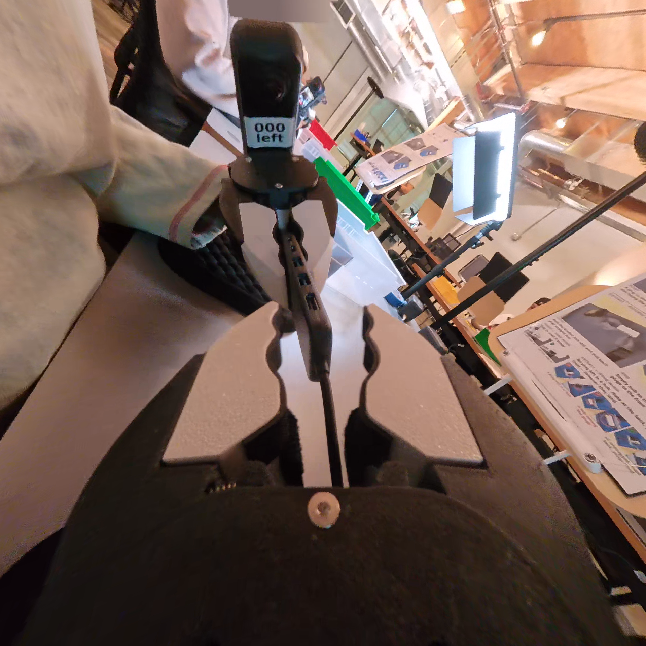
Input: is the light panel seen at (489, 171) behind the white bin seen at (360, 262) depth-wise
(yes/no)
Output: yes
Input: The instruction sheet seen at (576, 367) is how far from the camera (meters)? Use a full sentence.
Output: In this image, the depth of the instruction sheet seen at (576, 367) is roughly 0.452 m.
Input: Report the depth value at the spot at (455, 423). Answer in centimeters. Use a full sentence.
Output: From the lens, the spot at (455, 423) is about 7.1 cm away.
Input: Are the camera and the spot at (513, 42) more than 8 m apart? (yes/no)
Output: no
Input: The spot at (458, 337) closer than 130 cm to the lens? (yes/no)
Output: no
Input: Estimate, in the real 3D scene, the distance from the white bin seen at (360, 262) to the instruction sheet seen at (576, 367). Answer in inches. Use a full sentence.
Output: The actual distance between the white bin seen at (360, 262) and the instruction sheet seen at (576, 367) is close to 15.9 in.
